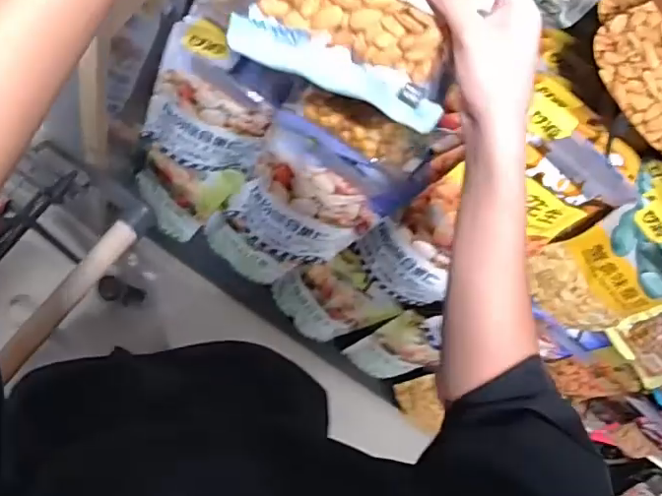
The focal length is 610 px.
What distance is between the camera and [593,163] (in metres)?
0.518

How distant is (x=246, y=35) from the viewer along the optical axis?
1.384 feet

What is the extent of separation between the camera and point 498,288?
41.4 cm

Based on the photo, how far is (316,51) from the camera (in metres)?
0.414

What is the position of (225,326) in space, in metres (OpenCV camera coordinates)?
(-0.280, 0.214, 1.620)

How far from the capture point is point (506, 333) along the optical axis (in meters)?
0.427

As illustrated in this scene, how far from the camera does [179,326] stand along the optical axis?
154.3 centimetres

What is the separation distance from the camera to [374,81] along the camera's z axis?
420 millimetres

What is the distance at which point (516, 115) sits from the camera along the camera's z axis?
1.199 feet

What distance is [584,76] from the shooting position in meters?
0.586
